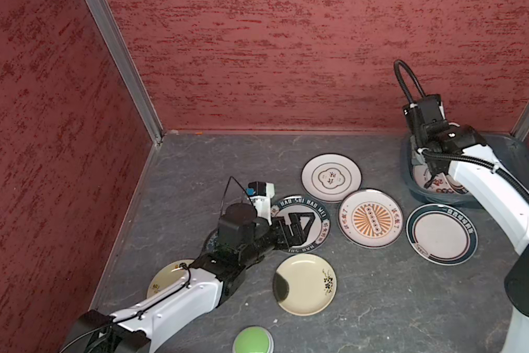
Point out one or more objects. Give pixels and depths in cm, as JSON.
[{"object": "green rim hao shi plate", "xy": [318, 233], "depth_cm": 99.8}, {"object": "green push button", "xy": [253, 346], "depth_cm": 80.1}, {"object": "white plate black line motif", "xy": [331, 176], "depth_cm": 112.7}, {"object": "cream yellow plate", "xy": [313, 282], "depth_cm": 91.7}, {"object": "orange sunburst white plate", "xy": [367, 216], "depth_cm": 103.6}]
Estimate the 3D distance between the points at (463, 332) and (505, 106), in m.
0.72
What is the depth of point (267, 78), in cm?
110.8
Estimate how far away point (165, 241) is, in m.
0.99
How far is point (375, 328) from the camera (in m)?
0.85
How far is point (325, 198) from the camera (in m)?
1.06
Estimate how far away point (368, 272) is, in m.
0.94
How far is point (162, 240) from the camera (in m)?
0.99
